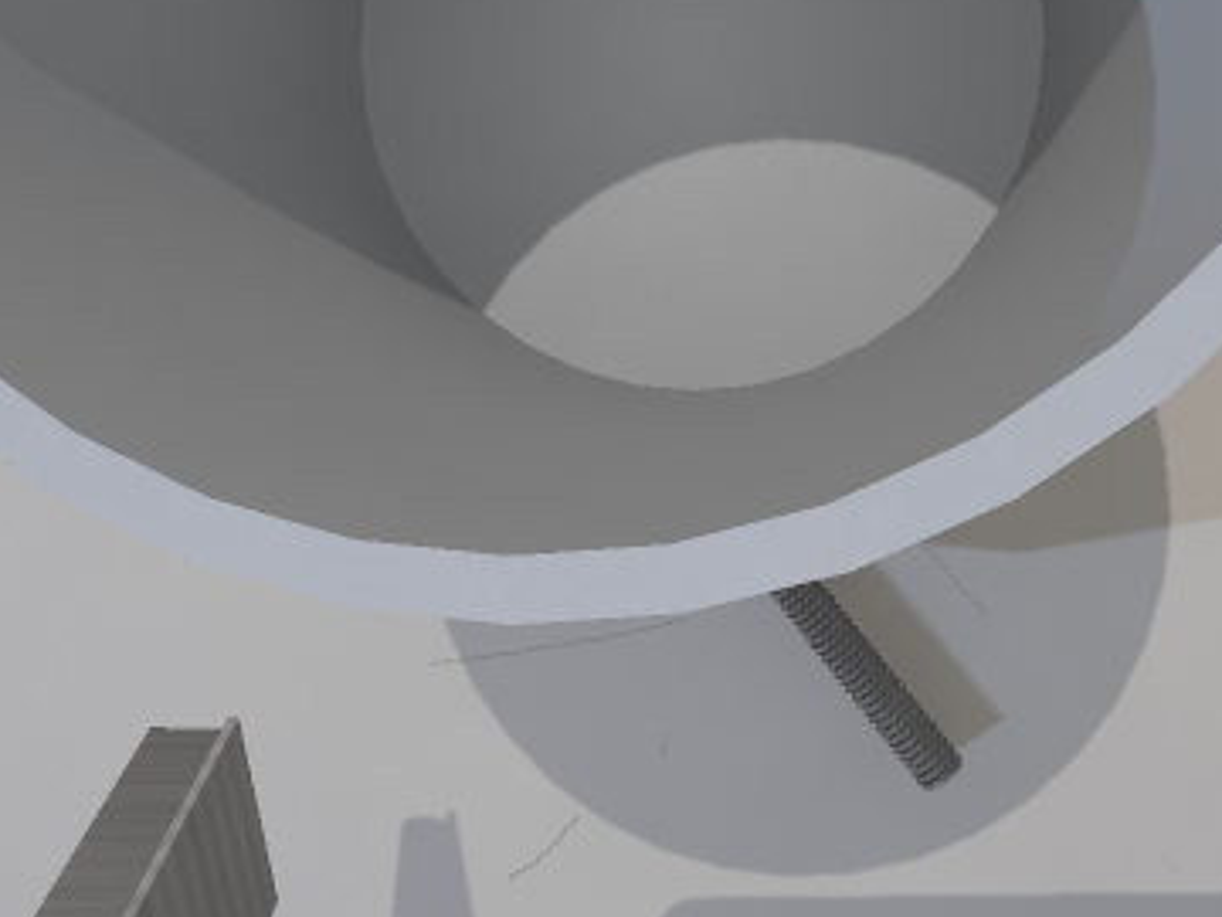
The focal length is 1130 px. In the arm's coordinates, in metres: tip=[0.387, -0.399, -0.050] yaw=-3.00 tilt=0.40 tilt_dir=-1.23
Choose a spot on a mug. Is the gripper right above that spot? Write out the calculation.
Mug: at (558, 106)
Going straight down, the gripper lands at: (809, 682)
Offset right in the picture: about -0.031 m
Offset up in the picture: about 0.069 m
Picture right, in the arm's axes = (cos(yaw), sin(yaw)) = (cos(-3.00), sin(-3.00)) = (-0.990, -0.141)
Picture up, in the arm's axes = (-sin(yaw), cos(yaw)) = (0.141, -0.990)
Move = offset right * picture right + offset up * picture up = -0.031 * (-0.990, -0.141) + 0.069 * (0.141, -0.990) = (0.040, -0.064) m
Goal = tip + move = (0.387, -0.399) + (0.040, -0.064) = (0.427, -0.463) m
Distance to move = sqrt(0.040^2 + (-0.064)^2) = 0.075 m
Lined up (within 0.02 m)? 0.075 >= 0.02, so no
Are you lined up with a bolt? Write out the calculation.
Bolt: at (870, 684)
Going straight down, the gripper lands at: (809, 682)
Offset right in the picture: about 0.007 m
Offset up in the picture: about 0.003 m
Picture right, in the arm's axes = (cos(yaw), sin(yaw)) = (cos(-3.00), sin(-3.00)) = (-0.990, -0.141)
Picture up, in the arm's axes = (-sin(yaw), cos(yaw)) = (0.141, -0.990)
Move = offset right * picture right + offset up * picture up = 0.007 * (-0.990, -0.141) + 0.003 * (0.141, -0.990) = (-0.007, -0.004) m
Goal = tip + move = (0.387, -0.399) + (-0.007, -0.004) = (0.380, -0.403) m
Distance to move = sqrt((-0.007)^2 + (-0.004)^2) = 0.008 m
Lined up (within 0.02 m)? 0.008 < 0.02, so yes
